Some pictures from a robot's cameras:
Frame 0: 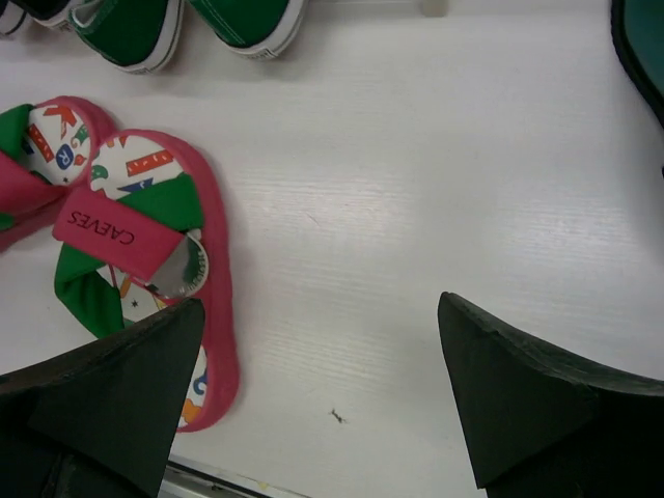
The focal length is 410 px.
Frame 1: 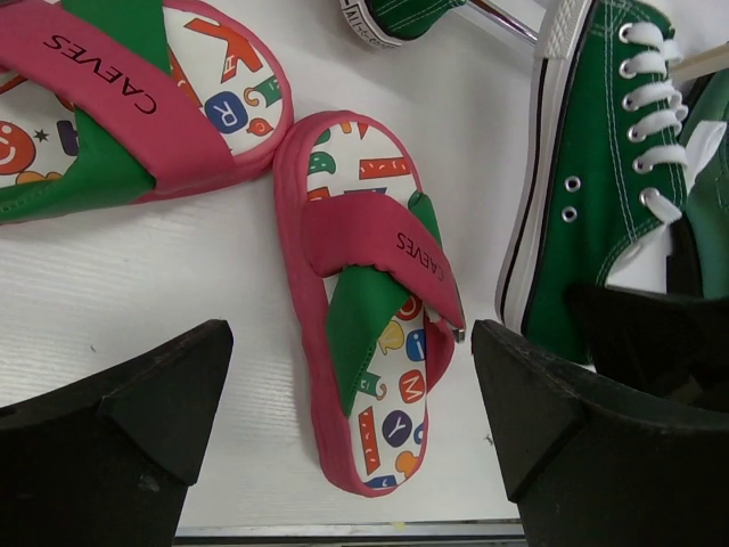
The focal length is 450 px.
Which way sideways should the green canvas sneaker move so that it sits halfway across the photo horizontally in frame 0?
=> right
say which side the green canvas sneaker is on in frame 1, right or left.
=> right
